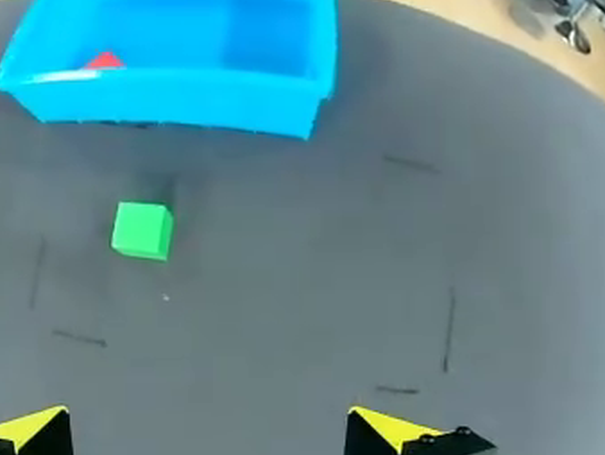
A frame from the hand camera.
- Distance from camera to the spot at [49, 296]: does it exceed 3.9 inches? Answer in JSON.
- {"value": true}
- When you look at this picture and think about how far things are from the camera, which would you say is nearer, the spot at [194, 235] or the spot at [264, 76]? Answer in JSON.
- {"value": "spot at [264, 76]"}
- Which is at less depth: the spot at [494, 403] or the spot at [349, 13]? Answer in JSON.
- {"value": "spot at [494, 403]"}
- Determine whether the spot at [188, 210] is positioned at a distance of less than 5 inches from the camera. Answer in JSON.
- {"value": false}
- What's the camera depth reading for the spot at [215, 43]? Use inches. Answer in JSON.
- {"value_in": 11.2}
